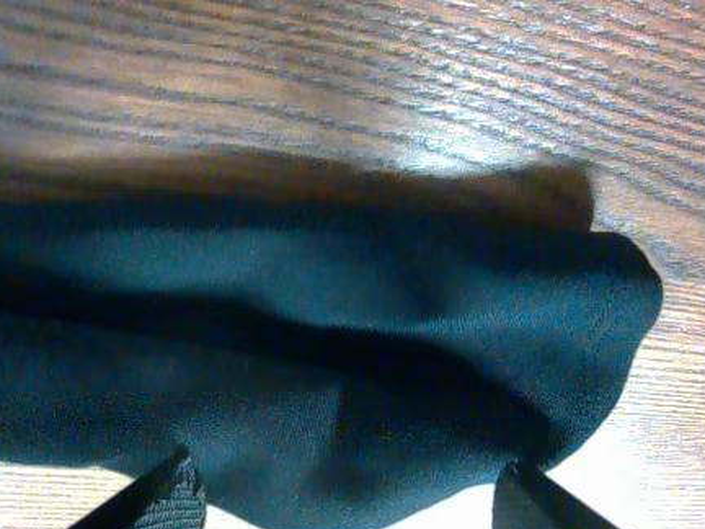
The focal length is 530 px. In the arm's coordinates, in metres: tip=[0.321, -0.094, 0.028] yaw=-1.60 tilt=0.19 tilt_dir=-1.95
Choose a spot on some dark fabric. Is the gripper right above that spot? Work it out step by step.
Dark fabric: pixel (369, 351)
Where the gripper would land: (335, 435)
Offset right in the image: about 0.009 m
Offset up in the image: about 0.011 m
Image right, in the arm's axes = (cos(yaw), sin(yaw)) = (cos(-1.60), sin(-1.60)) = (-0.029, -1.000)
Image up, in the arm's axes = (-sin(yaw), cos(yaw)) = (1.000, -0.029)
Move = offset right * image right + offset up * image up = 0.009 * (-0.029, -1.000) + 0.011 * (1.000, -0.029) = (0.011, -0.009) m
Goal = tip + move = (0.321, -0.094) + (0.011, -0.009) = (0.332, -0.103) m
Distance to move = sqrt(0.011^2 + (-0.009)^2) = 0.014 m
Lined up (within 0.02 m)? 0.014 < 0.02, so yes
